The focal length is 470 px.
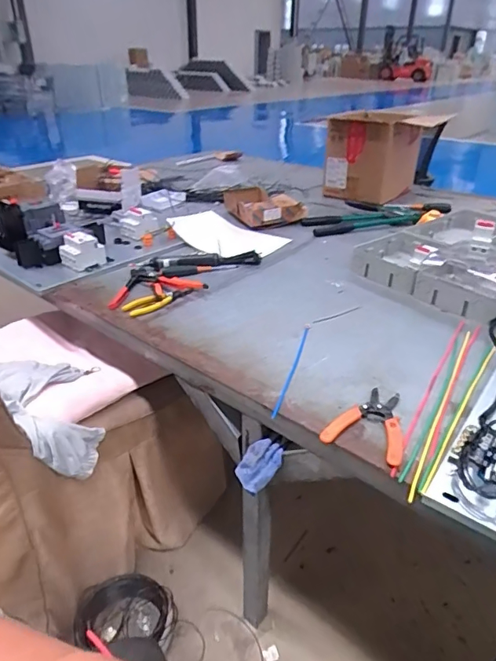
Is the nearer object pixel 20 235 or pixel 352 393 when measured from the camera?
pixel 352 393

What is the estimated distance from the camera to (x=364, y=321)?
94.0 centimetres

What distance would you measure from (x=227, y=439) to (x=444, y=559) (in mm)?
736

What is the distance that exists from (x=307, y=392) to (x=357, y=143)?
1.128 m

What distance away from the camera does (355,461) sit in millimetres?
630

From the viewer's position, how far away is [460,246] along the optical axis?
0.968 meters

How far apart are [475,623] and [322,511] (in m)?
0.407

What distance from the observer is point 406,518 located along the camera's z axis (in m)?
1.239

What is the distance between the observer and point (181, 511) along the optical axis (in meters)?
1.176

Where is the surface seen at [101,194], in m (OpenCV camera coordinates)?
(-0.428, -0.399, 1.387)

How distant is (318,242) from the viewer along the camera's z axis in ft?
4.235

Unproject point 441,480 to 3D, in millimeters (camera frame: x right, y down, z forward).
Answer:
(232, 180, 569)

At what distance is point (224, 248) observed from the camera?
129.9cm

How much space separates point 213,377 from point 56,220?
1.989ft

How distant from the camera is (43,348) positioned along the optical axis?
1077 millimetres

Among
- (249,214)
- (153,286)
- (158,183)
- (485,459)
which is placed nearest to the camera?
(485,459)

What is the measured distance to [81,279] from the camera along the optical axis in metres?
1.037

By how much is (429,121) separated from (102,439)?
56.58 inches

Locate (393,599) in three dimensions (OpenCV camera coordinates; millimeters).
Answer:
(333, 615, 1084)

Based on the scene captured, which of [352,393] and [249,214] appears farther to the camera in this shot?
[249,214]

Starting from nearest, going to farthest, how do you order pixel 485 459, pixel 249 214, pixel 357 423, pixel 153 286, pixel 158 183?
pixel 485 459 → pixel 357 423 → pixel 153 286 → pixel 249 214 → pixel 158 183

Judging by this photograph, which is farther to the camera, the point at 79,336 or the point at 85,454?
the point at 79,336

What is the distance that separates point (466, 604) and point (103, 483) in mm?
856
